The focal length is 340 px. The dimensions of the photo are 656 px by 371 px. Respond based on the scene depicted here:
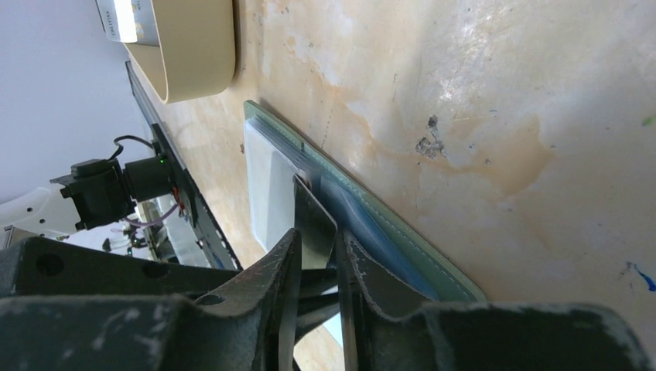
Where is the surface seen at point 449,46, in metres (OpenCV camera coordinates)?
(0.032, -0.037, 0.087)

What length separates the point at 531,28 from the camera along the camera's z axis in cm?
7.0

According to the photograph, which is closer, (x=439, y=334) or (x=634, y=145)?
(x=439, y=334)

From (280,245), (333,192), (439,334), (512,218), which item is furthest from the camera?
(333,192)

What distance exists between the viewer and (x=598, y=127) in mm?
66

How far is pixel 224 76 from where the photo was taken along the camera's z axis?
200mm

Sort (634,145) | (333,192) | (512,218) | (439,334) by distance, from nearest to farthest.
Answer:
1. (439,334)
2. (634,145)
3. (512,218)
4. (333,192)

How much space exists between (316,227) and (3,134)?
78.9 cm

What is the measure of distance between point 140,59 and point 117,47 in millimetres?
511

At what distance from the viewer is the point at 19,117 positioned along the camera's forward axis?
2.071 ft

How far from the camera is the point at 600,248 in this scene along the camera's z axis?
0.072 m

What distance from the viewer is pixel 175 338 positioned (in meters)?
0.031

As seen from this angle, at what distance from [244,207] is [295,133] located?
0.141 m

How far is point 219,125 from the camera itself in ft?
0.910

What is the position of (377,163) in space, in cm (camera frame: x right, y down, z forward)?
(1.8, -0.9, 12.5)

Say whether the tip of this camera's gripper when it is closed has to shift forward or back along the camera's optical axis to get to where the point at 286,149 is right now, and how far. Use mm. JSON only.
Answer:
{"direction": "forward", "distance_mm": 20}

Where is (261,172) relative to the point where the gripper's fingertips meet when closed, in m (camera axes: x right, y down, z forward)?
(-0.035, -0.029, 0.048)

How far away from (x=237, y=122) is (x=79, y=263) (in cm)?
14.5

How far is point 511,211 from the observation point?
0.086m

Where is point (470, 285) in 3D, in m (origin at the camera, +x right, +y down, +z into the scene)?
(0.044, 0.030, 0.104)

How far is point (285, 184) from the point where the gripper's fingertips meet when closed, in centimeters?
3.8

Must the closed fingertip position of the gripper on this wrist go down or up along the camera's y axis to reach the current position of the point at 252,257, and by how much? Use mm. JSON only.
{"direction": "down", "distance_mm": 45}

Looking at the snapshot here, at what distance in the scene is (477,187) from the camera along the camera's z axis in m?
0.092

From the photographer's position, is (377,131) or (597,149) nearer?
(597,149)

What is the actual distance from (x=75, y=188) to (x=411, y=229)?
18.53 inches

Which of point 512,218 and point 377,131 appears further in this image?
point 377,131
